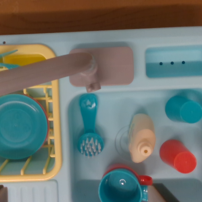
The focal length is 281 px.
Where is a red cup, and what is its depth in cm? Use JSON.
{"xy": [177, 155], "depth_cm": 38.5}
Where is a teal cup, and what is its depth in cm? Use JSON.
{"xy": [184, 109], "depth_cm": 38.3}
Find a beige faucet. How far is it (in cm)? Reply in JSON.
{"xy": [21, 80], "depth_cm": 20.6}
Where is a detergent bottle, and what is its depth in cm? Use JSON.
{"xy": [142, 136], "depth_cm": 36.0}
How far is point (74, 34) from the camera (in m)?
0.373
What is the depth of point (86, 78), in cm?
32.8
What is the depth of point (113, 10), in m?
0.469
